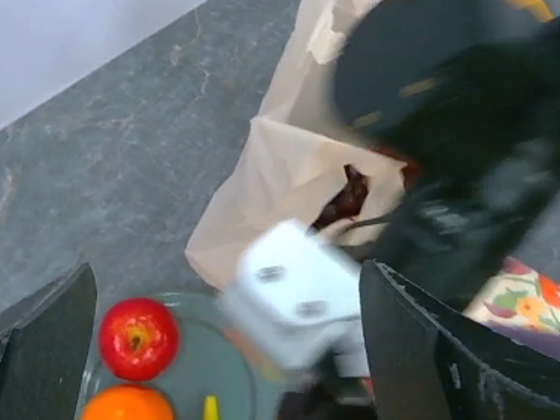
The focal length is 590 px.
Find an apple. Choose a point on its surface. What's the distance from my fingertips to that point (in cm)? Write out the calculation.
Where the fingertips would meet: pixel (226, 277), depth: about 14.9 cm
Apple: pixel (139, 337), depth: about 53.4 cm
Ahead = object depth - fingertip depth = 53.4 - 14.9 = 38.5 cm
Right of the fingertips: about -8.3 cm
Down from the fingertips: about 10.3 cm
Straight-line distance = sqrt(ahead^2 + right^2 + down^2) = sqrt(38.5^2 + (-8.3)^2 + 10.3^2) = 40.7 cm
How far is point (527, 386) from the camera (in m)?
0.074
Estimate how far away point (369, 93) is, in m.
0.208
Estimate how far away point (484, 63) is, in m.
0.188
